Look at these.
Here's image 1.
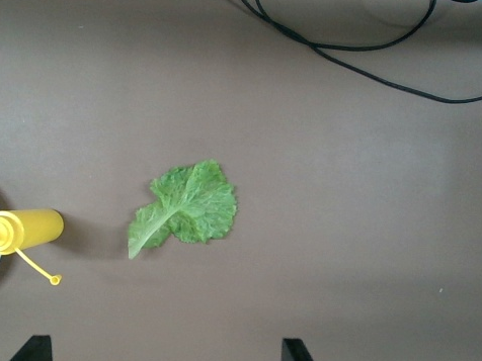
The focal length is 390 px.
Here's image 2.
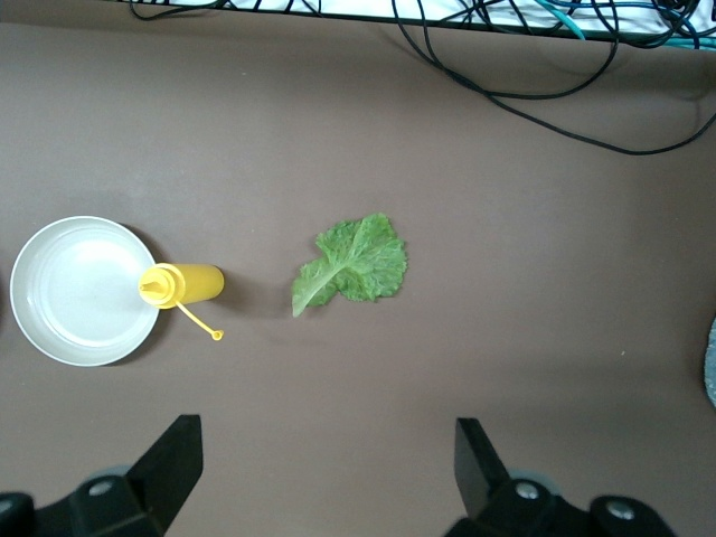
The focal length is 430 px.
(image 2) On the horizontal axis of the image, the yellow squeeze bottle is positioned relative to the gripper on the left.
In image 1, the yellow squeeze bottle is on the left.
